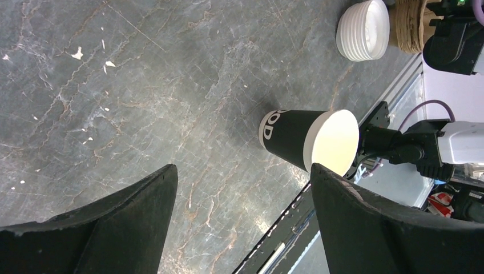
Relative to the gripper, the matt dark paper cup is on the right.
Along the tool axis, the matt dark paper cup sits beyond the tool tip by 91 millimetres.
